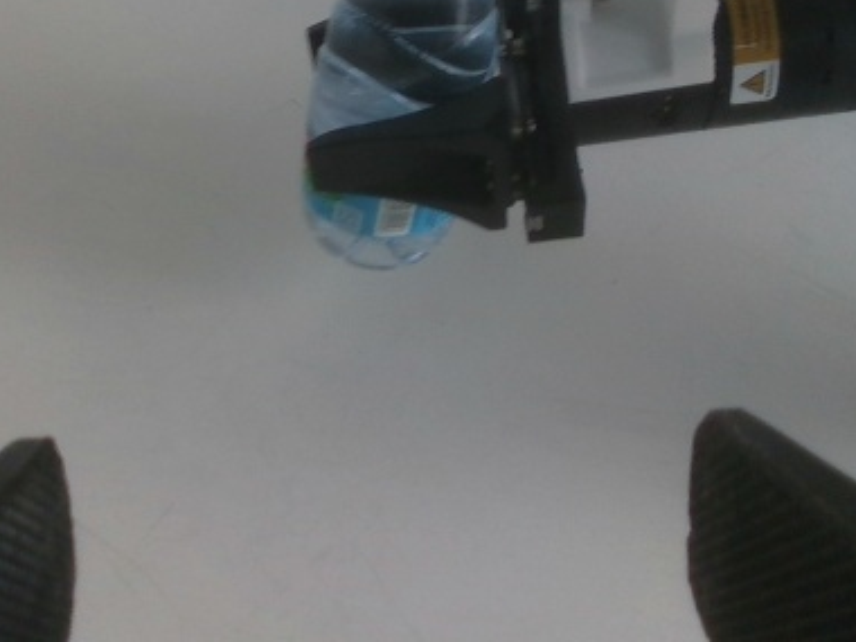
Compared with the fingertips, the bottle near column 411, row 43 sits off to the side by 1.3 cm right.
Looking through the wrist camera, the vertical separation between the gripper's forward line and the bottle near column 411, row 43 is 0.6 cm up.
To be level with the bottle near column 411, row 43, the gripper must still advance 23.2 cm.
